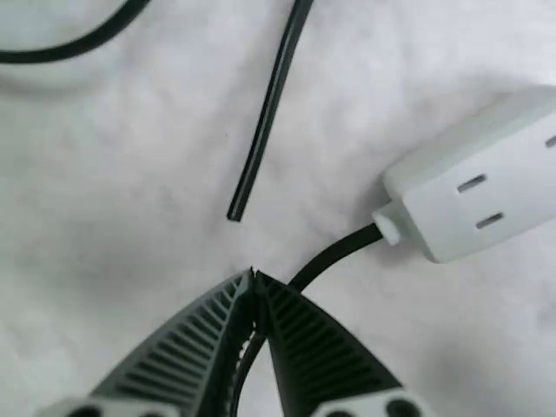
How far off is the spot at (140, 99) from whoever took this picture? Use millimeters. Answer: 113 mm, roughly.
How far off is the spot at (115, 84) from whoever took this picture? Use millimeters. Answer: 112 mm, roughly.
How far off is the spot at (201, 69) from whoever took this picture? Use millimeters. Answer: 110 mm, roughly.
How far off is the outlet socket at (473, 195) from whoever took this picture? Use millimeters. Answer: 99 mm, roughly.
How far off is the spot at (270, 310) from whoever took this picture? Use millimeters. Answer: 104 mm, roughly.
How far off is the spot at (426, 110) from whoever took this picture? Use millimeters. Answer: 112 mm, roughly.
